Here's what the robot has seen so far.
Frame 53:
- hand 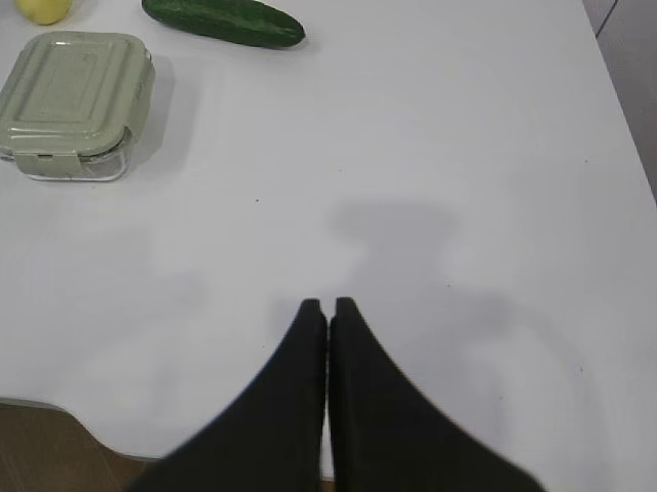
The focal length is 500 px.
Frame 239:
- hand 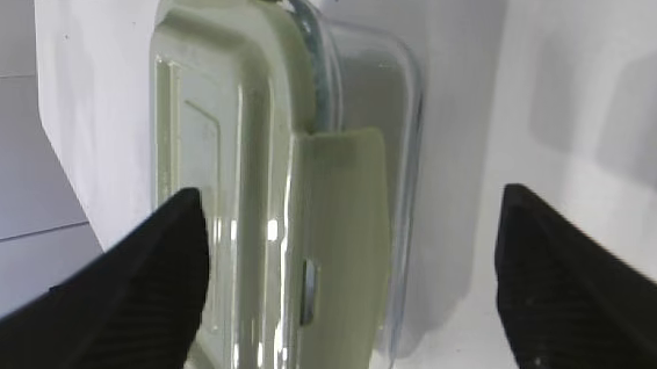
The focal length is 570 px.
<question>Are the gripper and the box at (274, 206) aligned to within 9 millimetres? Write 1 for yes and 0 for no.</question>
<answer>0</answer>
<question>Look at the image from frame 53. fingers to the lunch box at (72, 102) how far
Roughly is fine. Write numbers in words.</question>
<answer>three hundred fifty-nine millimetres</answer>
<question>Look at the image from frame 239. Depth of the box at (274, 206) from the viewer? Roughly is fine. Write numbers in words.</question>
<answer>one hundred forty-three millimetres</answer>
